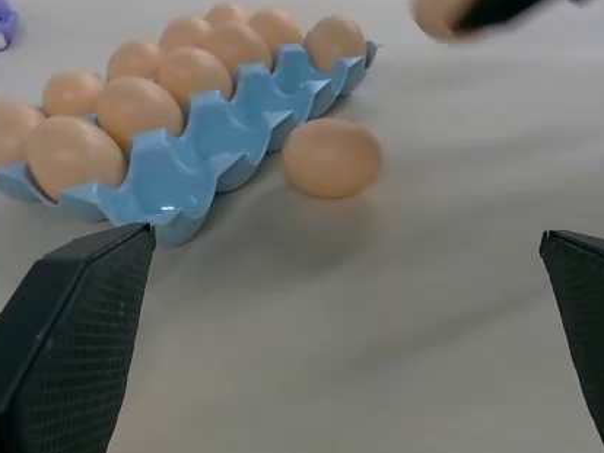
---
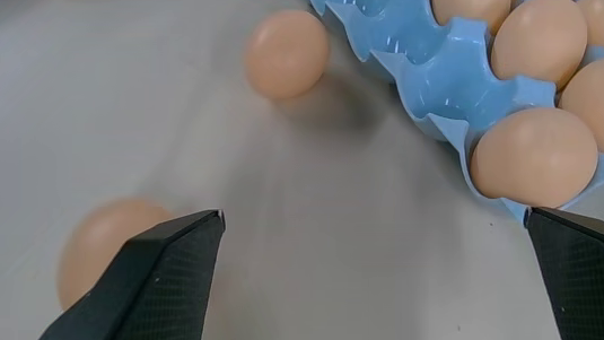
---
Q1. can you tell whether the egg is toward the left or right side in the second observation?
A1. Right.

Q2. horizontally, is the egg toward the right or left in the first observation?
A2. Left.

